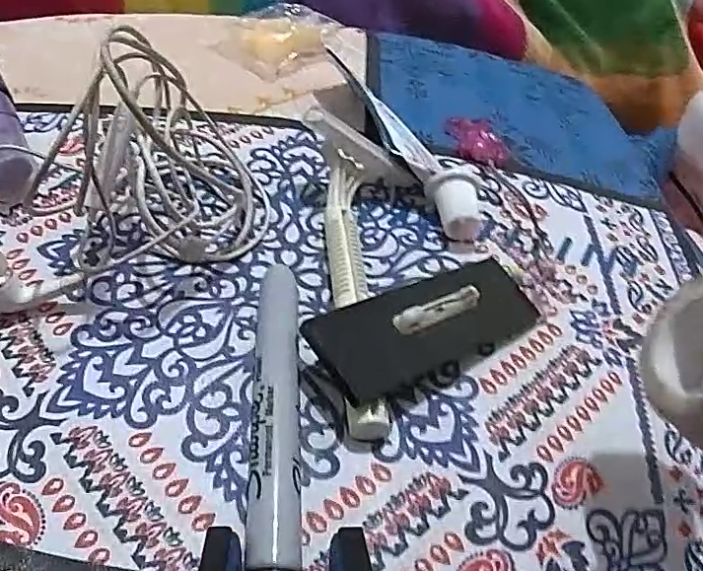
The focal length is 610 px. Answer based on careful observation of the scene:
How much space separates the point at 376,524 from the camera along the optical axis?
0.128 metres

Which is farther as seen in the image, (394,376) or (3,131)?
(3,131)

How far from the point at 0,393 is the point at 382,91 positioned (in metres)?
0.194

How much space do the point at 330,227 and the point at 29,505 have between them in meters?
0.114

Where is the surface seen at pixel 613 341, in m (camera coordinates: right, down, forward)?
(0.084, 0.015, 0.181)

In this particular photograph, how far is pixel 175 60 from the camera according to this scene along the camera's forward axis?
0.249 metres

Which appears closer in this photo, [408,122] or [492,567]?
[492,567]

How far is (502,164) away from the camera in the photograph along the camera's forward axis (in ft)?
0.767

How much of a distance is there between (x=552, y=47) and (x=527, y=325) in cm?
26.4

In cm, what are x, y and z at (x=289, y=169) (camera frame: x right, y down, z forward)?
(-2.1, -4.0, 20.6)

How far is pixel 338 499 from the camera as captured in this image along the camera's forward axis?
0.427ft

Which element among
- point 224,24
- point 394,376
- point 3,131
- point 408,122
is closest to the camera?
point 394,376

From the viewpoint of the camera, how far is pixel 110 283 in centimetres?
16.0

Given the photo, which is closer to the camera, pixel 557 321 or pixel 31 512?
pixel 31 512

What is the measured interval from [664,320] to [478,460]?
5.7 cm

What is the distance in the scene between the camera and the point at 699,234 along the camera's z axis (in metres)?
0.361

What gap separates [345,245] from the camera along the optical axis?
17.9 cm

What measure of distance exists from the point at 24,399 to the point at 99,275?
44 mm

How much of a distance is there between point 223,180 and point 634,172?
185 mm

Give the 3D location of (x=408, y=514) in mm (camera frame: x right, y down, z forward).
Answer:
(14, 52, 131)

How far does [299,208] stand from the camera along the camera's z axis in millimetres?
193

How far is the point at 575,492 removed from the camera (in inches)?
5.62

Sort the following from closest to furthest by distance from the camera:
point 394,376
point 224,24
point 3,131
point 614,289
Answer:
point 394,376
point 3,131
point 614,289
point 224,24
